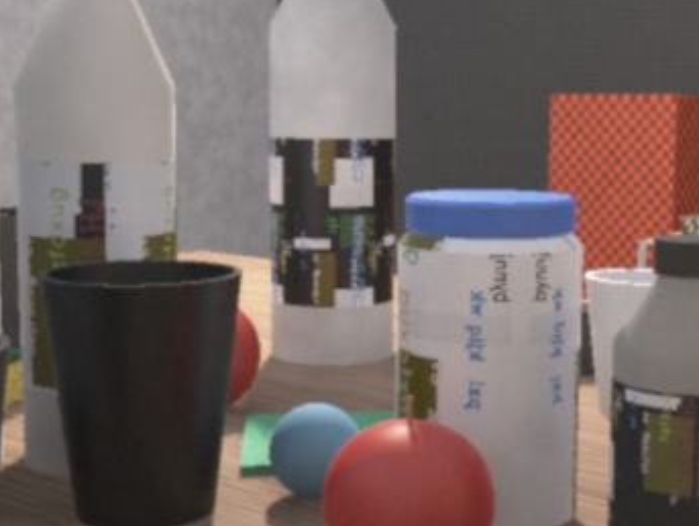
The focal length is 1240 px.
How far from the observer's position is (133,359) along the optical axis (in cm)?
51.1

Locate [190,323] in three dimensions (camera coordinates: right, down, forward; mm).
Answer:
(-65, 25, 516)

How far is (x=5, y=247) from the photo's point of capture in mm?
774

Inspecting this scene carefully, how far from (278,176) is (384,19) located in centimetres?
13.0

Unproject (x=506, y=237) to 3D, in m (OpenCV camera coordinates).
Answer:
(0.062, -0.010, 0.489)

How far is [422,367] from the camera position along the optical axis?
50.5 centimetres

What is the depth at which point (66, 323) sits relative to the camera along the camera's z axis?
517mm

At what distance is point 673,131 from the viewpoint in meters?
2.438

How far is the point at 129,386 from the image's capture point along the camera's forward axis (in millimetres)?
514

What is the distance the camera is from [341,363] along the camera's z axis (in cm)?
85.9

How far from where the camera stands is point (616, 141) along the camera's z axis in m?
2.531

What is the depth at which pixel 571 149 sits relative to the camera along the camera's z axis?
8.557 ft

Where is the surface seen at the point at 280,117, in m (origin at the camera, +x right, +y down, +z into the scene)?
(-0.047, -0.100, 0.855)
